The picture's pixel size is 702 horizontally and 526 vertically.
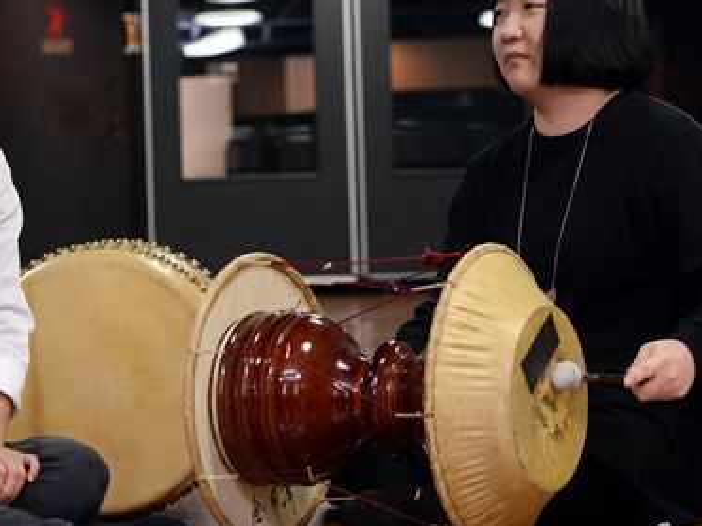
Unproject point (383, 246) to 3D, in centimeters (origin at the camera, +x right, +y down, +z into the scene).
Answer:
(18, -9, 892)

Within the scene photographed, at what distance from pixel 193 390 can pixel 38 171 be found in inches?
343

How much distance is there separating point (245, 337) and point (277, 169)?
21.4 feet

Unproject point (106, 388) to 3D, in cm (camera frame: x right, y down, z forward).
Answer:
(-43, 22, 279)

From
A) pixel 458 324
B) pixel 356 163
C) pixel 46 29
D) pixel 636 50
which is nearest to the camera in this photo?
pixel 458 324

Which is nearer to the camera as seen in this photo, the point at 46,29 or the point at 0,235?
the point at 0,235

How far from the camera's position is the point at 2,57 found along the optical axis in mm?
10586

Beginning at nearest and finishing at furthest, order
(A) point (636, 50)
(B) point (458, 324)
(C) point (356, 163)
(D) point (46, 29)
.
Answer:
(B) point (458, 324) → (A) point (636, 50) → (C) point (356, 163) → (D) point (46, 29)

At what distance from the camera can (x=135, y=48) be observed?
9.52 m

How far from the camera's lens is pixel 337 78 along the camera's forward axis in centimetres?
883

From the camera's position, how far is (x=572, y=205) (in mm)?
2682

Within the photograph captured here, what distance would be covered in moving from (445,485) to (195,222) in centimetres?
675

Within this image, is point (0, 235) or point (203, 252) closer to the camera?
point (0, 235)

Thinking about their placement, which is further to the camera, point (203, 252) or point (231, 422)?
point (203, 252)

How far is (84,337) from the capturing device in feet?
9.21

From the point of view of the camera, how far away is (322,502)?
2715 mm

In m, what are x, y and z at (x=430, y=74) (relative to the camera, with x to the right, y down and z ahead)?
(0.45, -1.06, 8.94)

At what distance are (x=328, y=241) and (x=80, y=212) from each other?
2.61 meters

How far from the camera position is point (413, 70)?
8.93 meters

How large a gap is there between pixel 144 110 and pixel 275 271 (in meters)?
6.40

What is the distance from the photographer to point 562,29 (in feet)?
8.68

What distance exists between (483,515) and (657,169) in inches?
27.7

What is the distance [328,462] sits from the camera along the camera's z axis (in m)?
2.44
